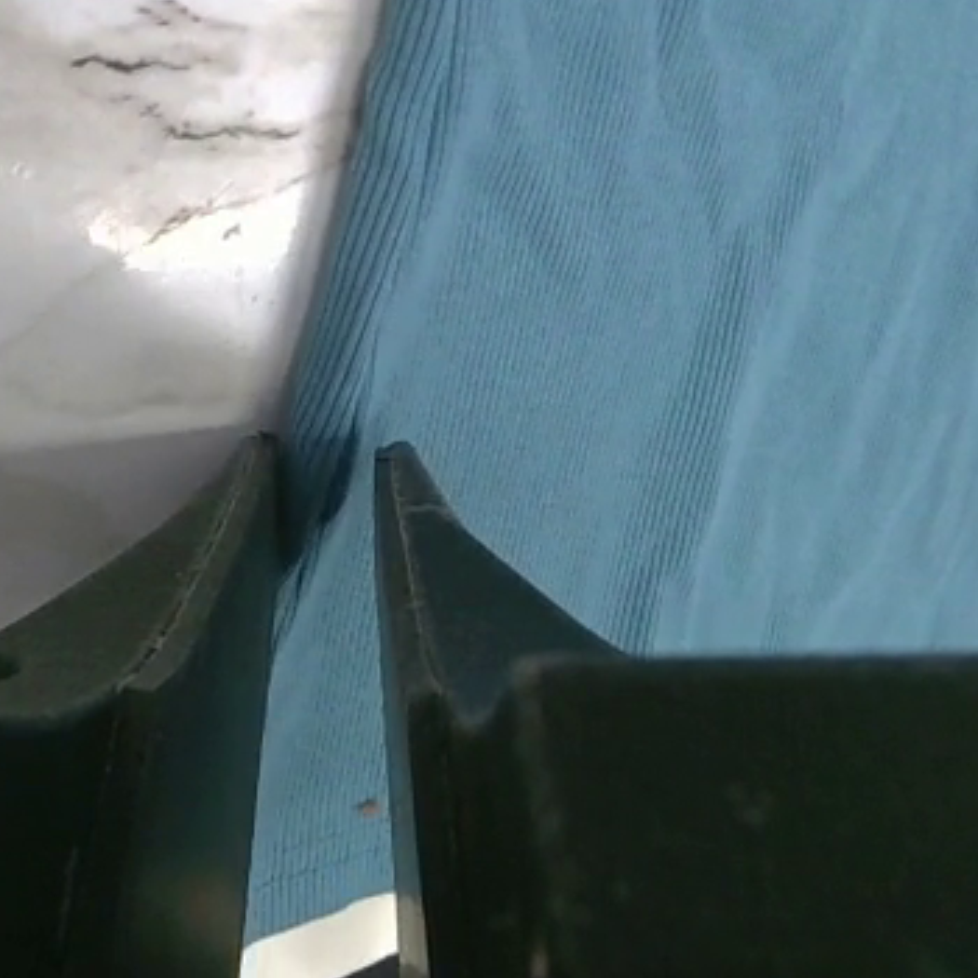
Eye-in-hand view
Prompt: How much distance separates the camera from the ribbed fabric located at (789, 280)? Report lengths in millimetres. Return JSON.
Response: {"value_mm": 200}

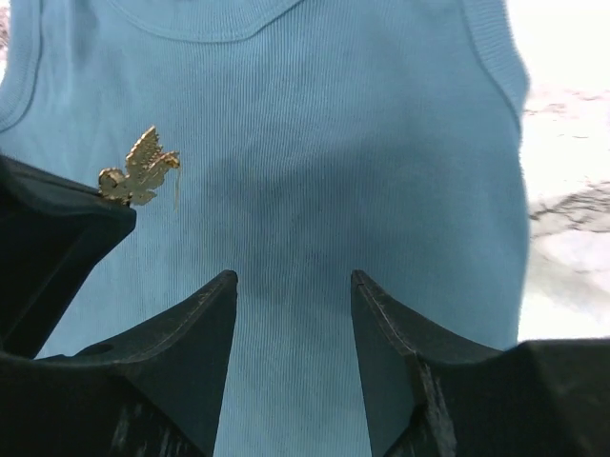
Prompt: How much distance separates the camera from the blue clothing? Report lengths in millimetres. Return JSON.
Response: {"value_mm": 167}

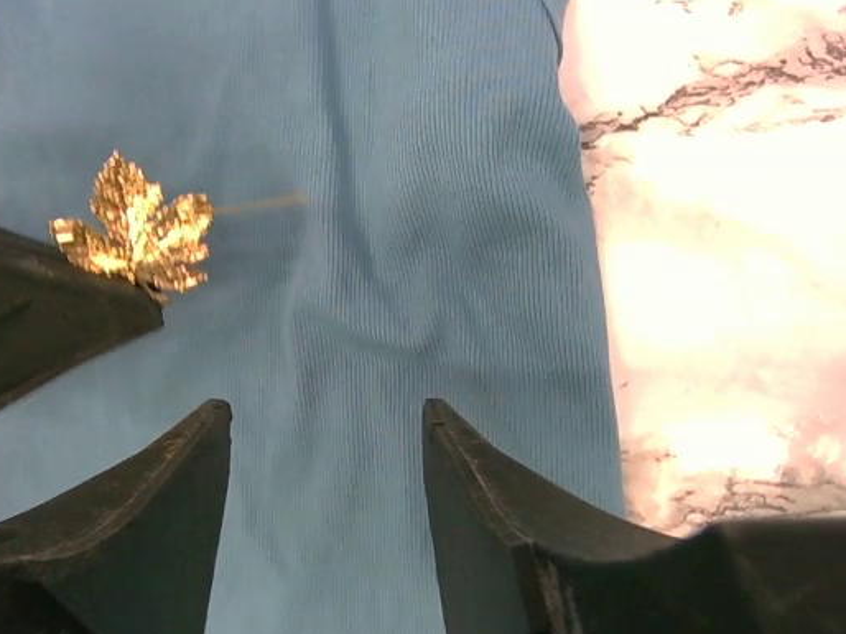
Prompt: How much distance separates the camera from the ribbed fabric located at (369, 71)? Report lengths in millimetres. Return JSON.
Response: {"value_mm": 201}

